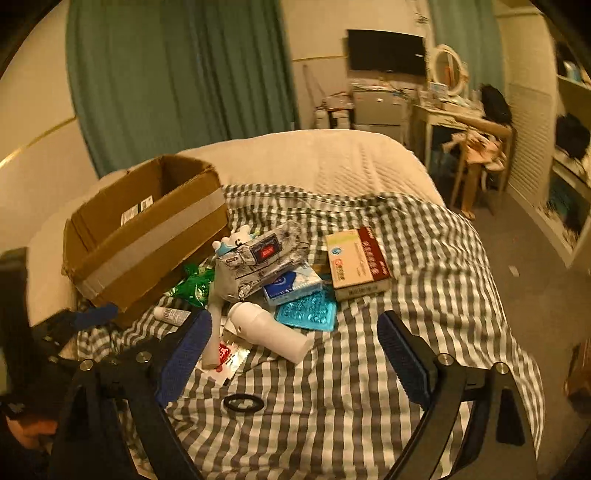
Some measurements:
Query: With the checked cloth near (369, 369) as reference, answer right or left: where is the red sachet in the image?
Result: Left.
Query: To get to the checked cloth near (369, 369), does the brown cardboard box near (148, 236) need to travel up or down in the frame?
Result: Down.
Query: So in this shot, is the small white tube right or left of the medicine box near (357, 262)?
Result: Left.
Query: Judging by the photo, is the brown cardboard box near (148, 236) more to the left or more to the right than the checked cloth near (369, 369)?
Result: Left.
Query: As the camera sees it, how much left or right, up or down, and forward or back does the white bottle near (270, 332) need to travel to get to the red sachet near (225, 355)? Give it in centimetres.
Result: 5.6 cm to the left, 3.7 cm down, 1.1 cm forward.
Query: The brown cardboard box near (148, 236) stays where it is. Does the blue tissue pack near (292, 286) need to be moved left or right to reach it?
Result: Left.
